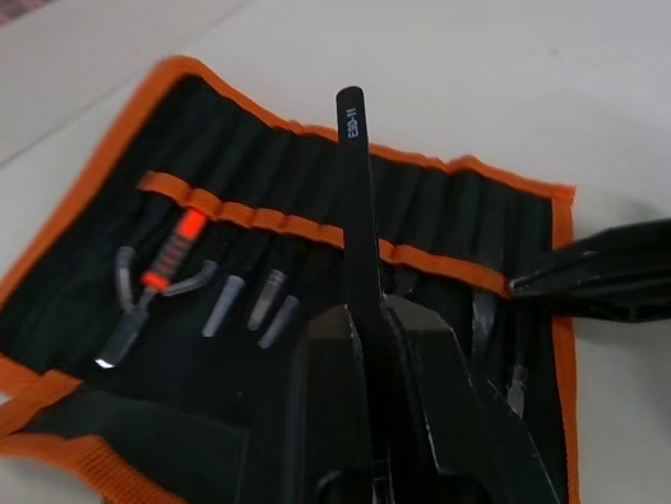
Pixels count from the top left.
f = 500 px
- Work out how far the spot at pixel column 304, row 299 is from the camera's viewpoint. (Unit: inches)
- 7.4 in
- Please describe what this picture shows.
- A dark fabric tool roll with orange trim lies open on a pale surface, holding several small tools in its slots, while black gripper parts and a slim black item marked with pale lettering appear in front of it.
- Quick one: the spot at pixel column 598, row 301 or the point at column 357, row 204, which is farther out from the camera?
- the spot at pixel column 598, row 301
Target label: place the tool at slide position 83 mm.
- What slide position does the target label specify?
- 83 mm
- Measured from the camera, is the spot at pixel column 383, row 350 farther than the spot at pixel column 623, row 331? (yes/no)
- no
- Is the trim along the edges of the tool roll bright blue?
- No, the trim along its edges are orange.
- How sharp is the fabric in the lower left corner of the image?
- The fabric in that corner appears blurred.
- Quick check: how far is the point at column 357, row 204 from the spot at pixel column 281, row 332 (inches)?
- 3.3 in
